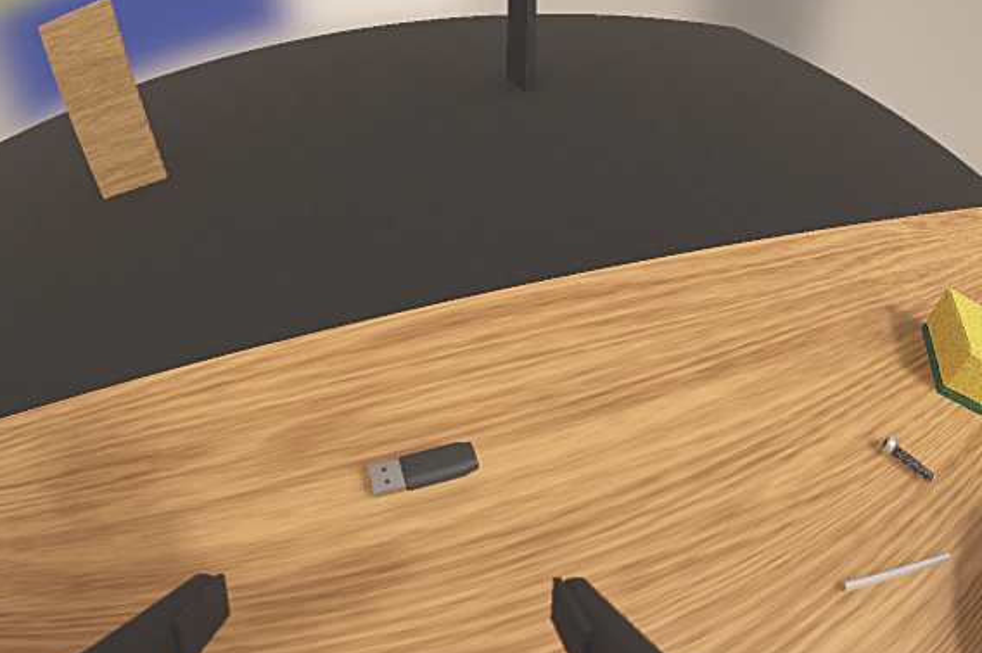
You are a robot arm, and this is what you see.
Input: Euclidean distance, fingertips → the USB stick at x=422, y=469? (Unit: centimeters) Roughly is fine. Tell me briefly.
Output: Roughly 8 centimetres.
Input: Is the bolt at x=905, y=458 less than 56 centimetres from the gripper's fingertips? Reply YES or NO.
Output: YES.
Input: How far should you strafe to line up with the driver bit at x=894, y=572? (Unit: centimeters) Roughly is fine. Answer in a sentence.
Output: It comes to 20 centimetres right.
